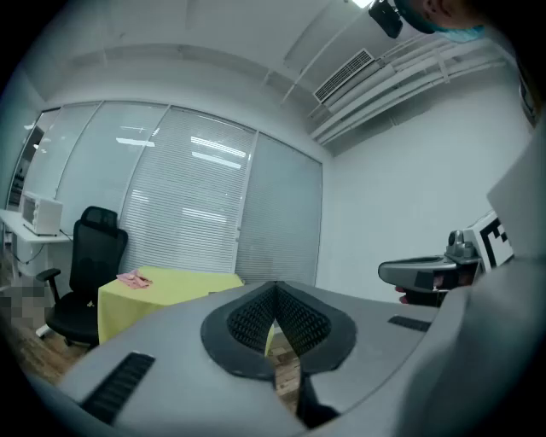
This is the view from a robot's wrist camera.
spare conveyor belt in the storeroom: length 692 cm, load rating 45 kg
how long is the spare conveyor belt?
The spare conveyor belt is 692 cm long.

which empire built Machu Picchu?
The Inca Empire

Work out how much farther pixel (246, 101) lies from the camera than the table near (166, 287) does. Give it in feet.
2.7

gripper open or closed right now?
Looks partly open, gap between the fingers.

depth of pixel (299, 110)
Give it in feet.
5.9

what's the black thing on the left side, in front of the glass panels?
It's a black office chair with armrests.

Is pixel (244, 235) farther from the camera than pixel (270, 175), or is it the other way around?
pixel (270, 175)

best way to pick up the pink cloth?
Pinch a raised fold and lift gently.

